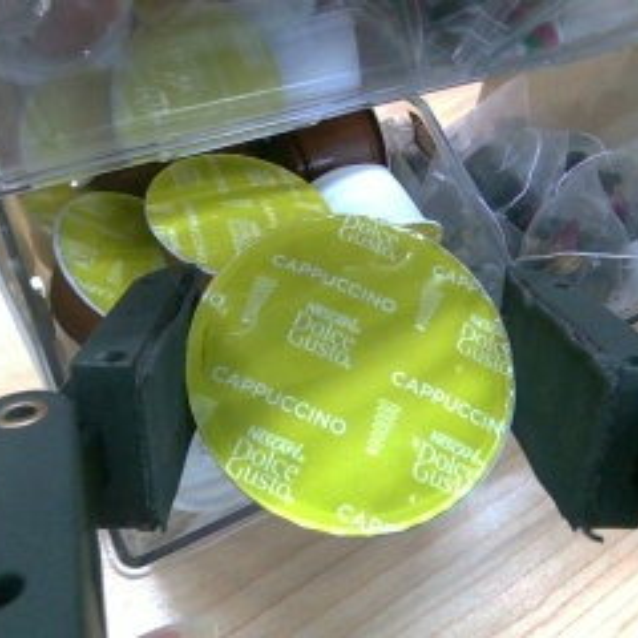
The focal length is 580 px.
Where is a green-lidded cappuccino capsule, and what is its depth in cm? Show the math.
Position in the image: (349, 365)
Edge pixels: (234, 259), (467, 492)
Size in the image = √((467 - 234)² + (492 - 259)²) = 330 px
Actual size ≈ 4.8 cm
Distance from the camera = focal length · actual size / size in the image = 580 · 4.8 / 330 = 8.4 cm
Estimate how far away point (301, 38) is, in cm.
15.1
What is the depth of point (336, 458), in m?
0.079
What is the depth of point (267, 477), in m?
0.078
